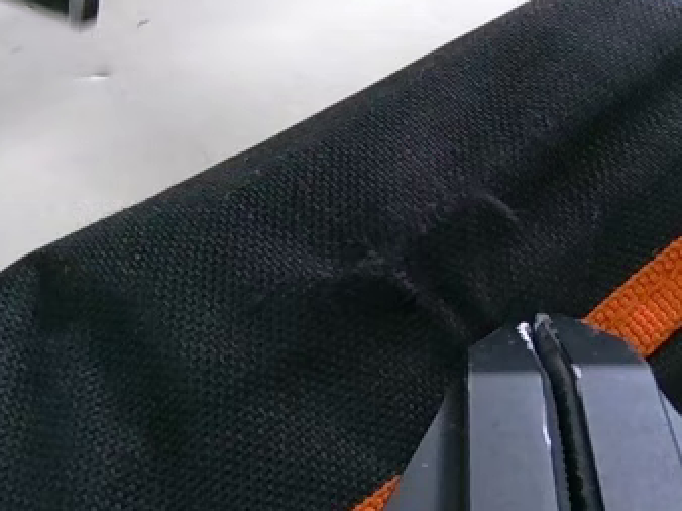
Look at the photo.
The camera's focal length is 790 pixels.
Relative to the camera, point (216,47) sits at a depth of 161mm.
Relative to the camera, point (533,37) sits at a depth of 128mm.
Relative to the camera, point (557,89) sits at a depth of 121mm.
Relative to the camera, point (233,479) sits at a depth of 99mm.
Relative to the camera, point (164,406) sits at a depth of 104mm.
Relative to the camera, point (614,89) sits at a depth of 119mm.
